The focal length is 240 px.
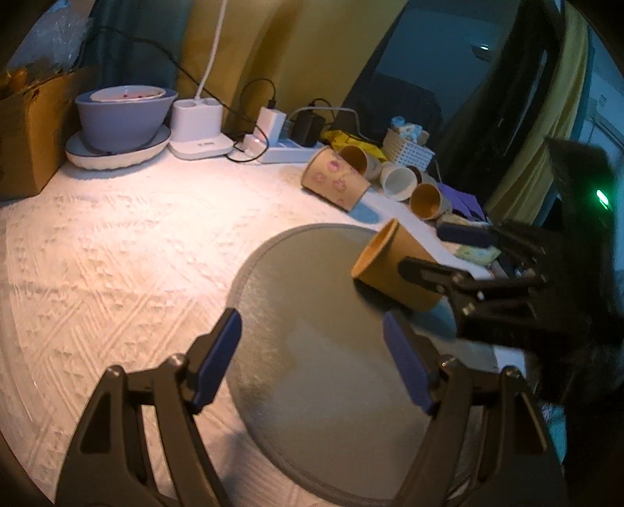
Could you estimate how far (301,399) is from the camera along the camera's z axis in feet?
0.433

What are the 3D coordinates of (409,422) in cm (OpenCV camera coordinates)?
(7.5, 12.9, 13.5)

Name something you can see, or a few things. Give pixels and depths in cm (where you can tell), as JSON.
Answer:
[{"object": "small white basket", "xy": [407, 146], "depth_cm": 46.4}, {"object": "cardboard box", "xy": [27, 133]}]

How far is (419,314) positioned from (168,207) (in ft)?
0.946

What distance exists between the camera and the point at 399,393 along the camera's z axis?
0.504ft

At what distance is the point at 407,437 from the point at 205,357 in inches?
6.11

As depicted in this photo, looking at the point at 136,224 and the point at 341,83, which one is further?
the point at 341,83

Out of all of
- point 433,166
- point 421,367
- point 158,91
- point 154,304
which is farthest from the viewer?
point 433,166

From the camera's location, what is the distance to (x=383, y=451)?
11.4 centimetres

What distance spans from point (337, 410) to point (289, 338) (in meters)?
0.062

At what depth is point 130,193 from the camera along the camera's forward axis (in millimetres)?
203

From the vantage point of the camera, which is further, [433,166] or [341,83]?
[433,166]

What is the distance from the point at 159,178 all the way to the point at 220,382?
26.3 cm

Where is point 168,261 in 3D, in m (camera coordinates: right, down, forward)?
(-0.116, 0.007, 0.171)

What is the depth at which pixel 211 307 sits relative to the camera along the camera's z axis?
15.9 cm

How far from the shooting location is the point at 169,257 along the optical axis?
0.568 ft

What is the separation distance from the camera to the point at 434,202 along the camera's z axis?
41.4cm

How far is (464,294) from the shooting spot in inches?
4.42
